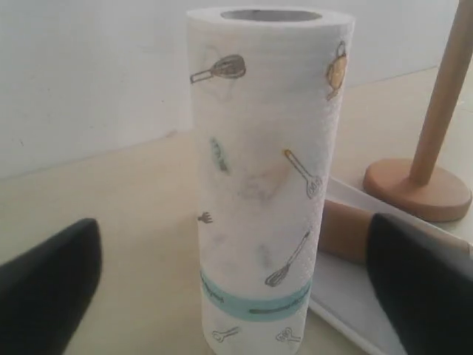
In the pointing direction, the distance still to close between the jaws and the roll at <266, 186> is 0.068 metres.
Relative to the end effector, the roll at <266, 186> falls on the right.
